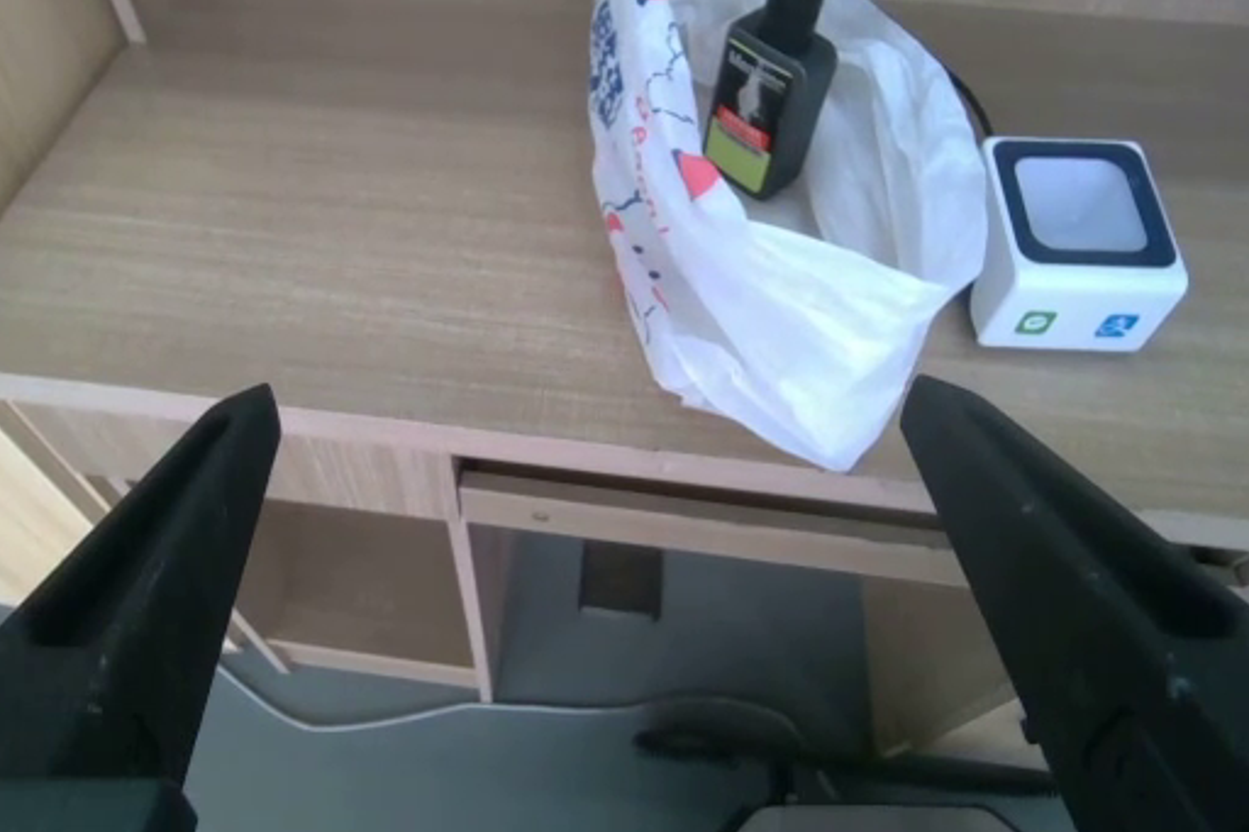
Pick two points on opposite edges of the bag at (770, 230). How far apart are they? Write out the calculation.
Real size ≈ 19.8 cm
Edge pixels: (608, 230), (986, 230)
Apparent size = 986 - 608 = 378 px
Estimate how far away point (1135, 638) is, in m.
0.08
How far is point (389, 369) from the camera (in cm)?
45.3
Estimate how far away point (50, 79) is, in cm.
56.5
